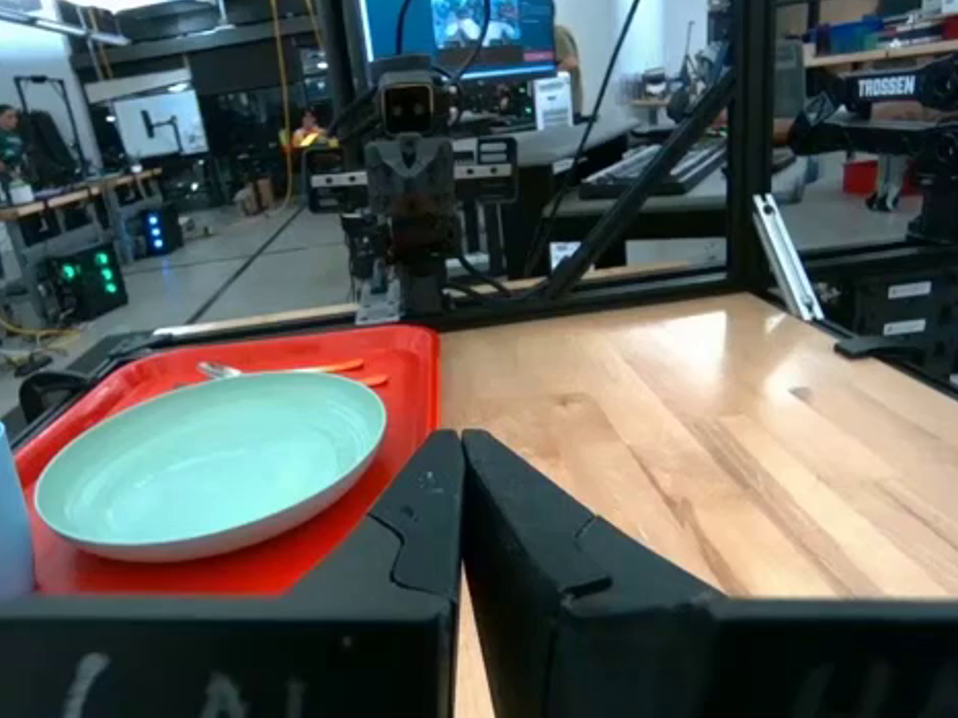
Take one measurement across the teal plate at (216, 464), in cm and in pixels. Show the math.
Physical size ≈ 23.6 cm
Opposite edges: (43, 518), (385, 416)
Size in the image = √((385 - 43)² + (518 - 416)²) = 357 px
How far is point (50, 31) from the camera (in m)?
4.782
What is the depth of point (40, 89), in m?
4.954
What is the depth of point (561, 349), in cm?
64.7
